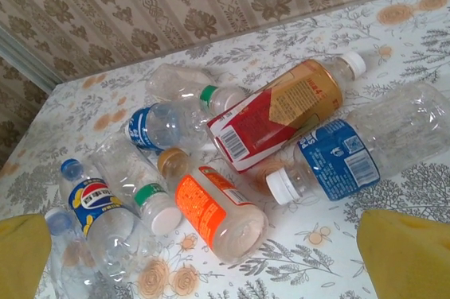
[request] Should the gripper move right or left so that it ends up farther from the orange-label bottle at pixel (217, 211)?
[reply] left
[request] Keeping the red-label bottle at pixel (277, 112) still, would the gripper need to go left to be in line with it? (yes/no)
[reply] No.
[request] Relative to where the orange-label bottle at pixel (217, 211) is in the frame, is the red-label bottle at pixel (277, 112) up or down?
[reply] up
